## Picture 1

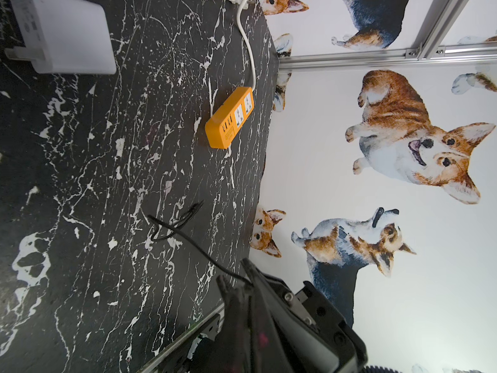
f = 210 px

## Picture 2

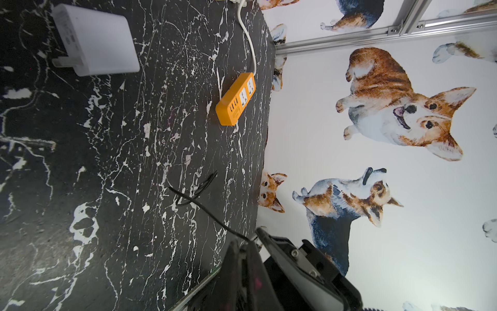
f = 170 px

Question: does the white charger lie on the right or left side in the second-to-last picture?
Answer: left

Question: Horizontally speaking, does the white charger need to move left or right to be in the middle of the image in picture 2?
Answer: right

